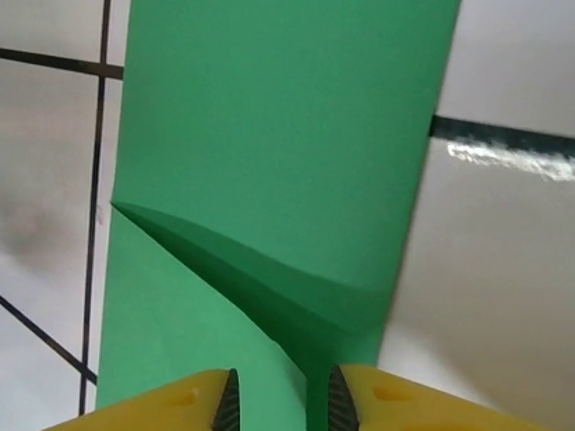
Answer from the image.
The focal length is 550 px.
[request] Please compute the straight-line distance between point (483, 244) and point (191, 116).
A: 8 centimetres B: 17 centimetres
[reply] A
[request] How much distance lies between point (529, 76) and point (571, 131), point to point? In cm, please. Roughly is fine.
[reply] 1 centimetre
[request] How much is the distance from point (217, 55) to point (367, 145)?
A: 2 centimetres B: 5 centimetres C: 1 centimetre
[reply] B
[request] Depth reading at point (217, 55)?
A: 8 centimetres B: 6 centimetres C: 4 centimetres D: 13 centimetres
[reply] D
[request] Estimate depth: point (529, 76).
A: 9 centimetres B: 15 centimetres
[reply] A
